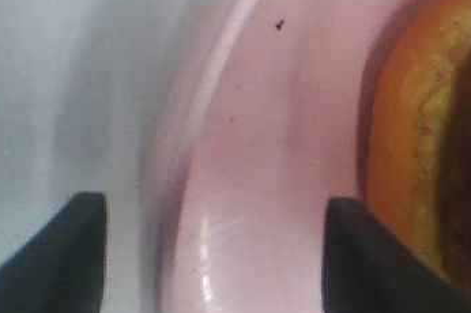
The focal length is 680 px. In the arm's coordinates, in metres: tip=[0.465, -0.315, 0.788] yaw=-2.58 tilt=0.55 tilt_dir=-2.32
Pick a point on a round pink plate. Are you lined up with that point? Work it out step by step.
Round pink plate: at (263, 176)
Spot straight below the gripper: (169, 200)
Offset right in the image ≈ 0.025 m
Offset up in the image ≈ 0.000 m
Image right, in the arm's axes = (cos(yaw), sin(yaw)) = (cos(-2.58), sin(-2.58)) = (-0.846, -0.533)
Image up, in the arm's axes = (-sin(yaw), cos(yaw)) = (0.533, -0.846)
Move = offset right × image right + offset up × image up = 0.025 × (-0.846, -0.533) + 0.000 × (0.533, -0.846) = (-0.021, -0.013) m
Target = tip + move = (0.465, -0.315) + (-0.021, -0.013) = (0.444, -0.328) m
Length of the move = √((-0.021)² + (-0.013)²) = 0.025 m
Lined up (within 0.02 m)? 0.025 ≥ 0.02, so no
